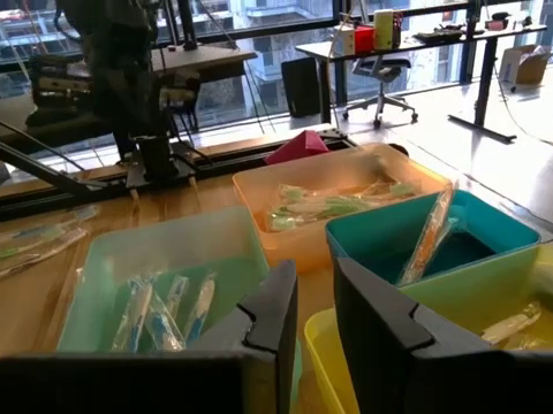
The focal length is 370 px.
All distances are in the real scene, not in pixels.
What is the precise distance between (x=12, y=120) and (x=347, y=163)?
3.034ft

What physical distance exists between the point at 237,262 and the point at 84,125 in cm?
71.5

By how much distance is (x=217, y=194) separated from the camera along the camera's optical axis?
2.140ft

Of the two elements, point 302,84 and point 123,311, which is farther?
point 302,84

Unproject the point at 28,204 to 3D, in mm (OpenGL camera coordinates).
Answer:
(-440, 5, -666)

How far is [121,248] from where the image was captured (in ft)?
1.485

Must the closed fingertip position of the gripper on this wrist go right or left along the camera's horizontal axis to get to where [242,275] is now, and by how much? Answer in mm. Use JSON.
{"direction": "left", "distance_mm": 53}

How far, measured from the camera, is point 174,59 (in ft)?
3.965

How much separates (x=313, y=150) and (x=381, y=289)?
0.572 m

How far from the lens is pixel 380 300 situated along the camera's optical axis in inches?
2.96

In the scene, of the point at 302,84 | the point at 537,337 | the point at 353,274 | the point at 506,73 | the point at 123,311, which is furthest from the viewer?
the point at 506,73

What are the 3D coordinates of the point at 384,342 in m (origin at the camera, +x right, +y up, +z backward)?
(0.019, -0.024, -0.067)

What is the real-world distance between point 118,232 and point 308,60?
3.147 m

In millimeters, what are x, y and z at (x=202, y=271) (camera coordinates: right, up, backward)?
(-90, -79, -459)

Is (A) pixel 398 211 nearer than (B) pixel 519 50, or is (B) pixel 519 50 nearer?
(A) pixel 398 211

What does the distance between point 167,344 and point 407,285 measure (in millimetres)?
219

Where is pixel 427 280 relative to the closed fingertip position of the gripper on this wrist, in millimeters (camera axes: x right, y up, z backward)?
(116, -44, -205)

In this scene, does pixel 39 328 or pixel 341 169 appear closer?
pixel 39 328

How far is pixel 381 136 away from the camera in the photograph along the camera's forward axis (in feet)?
10.210

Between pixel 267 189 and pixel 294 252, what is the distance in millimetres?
167

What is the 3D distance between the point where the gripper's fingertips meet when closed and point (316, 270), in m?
0.343

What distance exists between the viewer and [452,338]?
60 millimetres

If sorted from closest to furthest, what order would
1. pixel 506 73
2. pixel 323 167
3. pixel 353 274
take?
pixel 353 274, pixel 323 167, pixel 506 73

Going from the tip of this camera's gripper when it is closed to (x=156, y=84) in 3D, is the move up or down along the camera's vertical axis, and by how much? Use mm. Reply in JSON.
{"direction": "up", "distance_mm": 167}

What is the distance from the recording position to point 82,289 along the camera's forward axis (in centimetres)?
37.9

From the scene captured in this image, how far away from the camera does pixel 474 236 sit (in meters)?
0.433

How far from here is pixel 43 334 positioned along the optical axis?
1.311 ft
